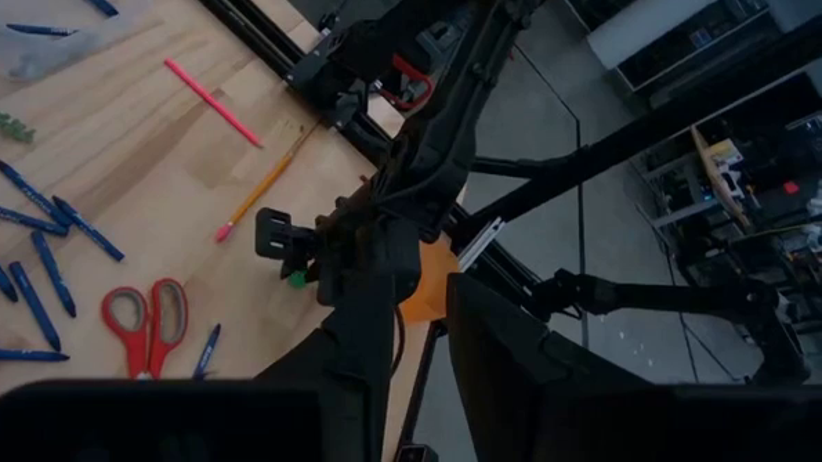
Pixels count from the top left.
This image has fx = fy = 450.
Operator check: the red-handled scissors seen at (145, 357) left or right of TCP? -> left
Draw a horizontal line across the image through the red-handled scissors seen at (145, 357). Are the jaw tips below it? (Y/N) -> N
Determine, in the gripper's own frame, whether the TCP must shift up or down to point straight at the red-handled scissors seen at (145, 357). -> down
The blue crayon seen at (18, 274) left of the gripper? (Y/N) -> Y
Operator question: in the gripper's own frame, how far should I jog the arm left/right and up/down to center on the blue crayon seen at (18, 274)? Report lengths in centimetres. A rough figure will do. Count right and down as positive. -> [-33, 13]
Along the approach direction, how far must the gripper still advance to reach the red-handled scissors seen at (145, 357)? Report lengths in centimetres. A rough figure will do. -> 26
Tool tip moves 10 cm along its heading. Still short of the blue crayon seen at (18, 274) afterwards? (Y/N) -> Y
